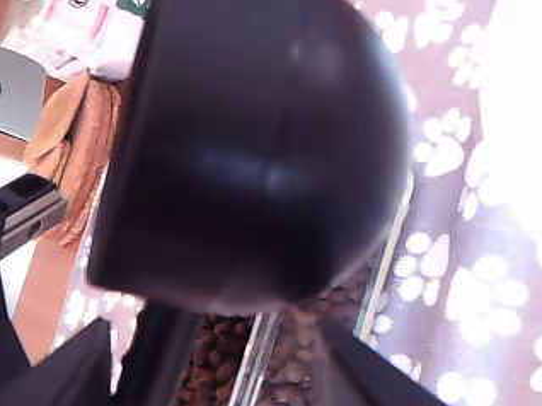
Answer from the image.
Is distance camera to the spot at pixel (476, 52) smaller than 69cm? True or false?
true
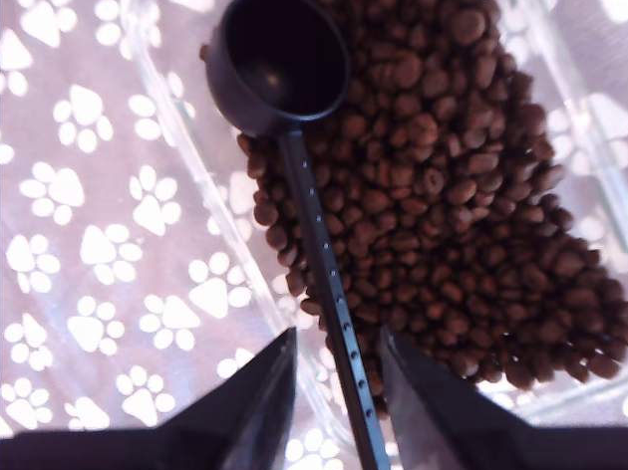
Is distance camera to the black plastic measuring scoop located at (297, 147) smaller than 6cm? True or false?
false
